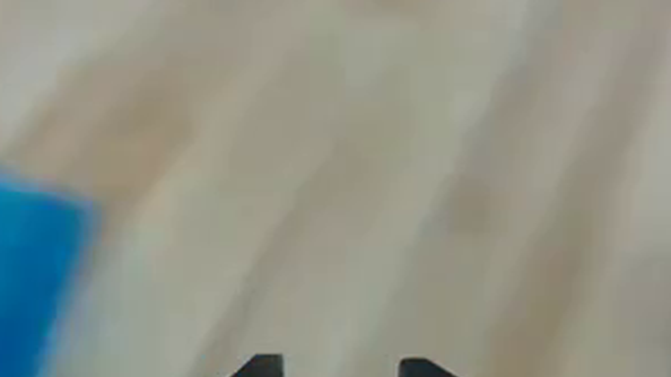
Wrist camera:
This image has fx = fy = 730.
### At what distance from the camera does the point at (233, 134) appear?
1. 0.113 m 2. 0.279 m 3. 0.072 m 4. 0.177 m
2

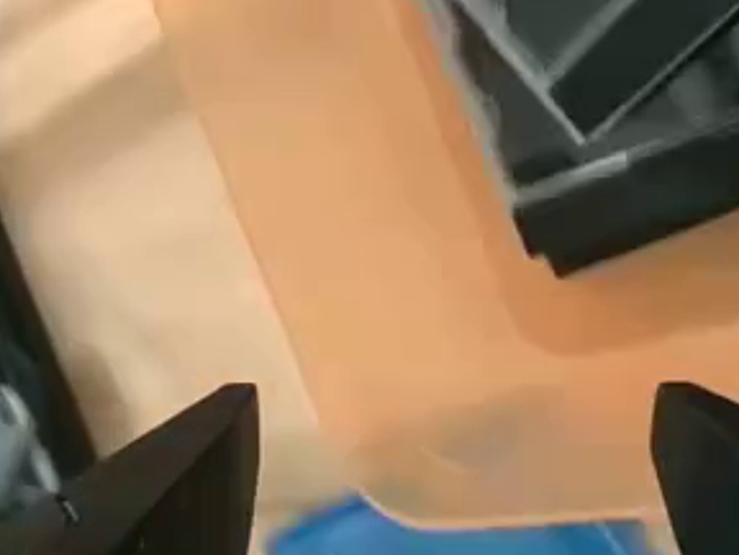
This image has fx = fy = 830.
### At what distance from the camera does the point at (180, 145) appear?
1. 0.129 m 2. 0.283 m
2

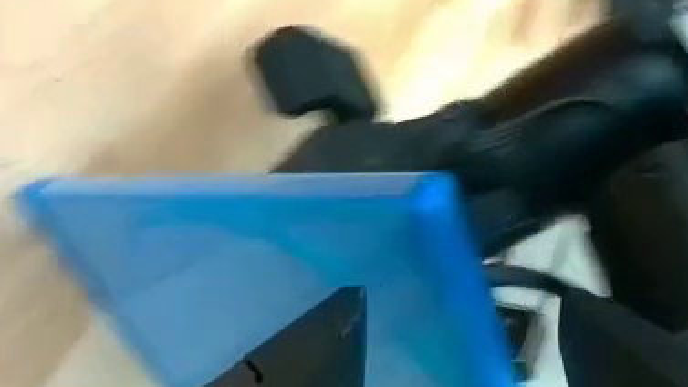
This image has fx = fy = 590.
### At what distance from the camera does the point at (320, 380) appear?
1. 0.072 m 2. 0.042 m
1

